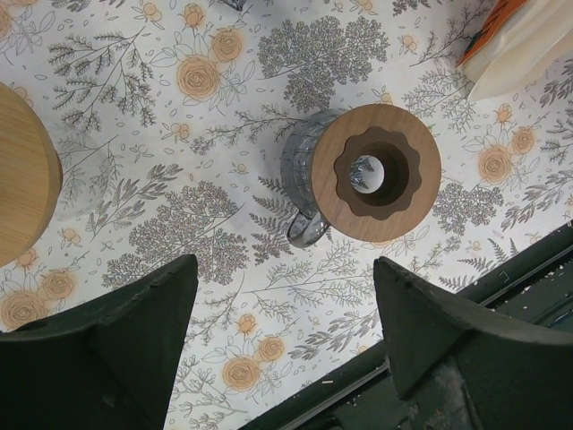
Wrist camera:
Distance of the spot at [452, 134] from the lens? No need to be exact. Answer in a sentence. I'd estimate 37cm.
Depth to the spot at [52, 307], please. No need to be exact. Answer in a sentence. I'd say 34cm.
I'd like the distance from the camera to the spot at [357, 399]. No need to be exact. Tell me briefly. Somewhere near 40cm.
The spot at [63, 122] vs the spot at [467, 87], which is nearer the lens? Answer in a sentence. I'd say the spot at [63, 122].
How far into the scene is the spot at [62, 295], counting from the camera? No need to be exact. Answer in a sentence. I'd estimate 34cm.
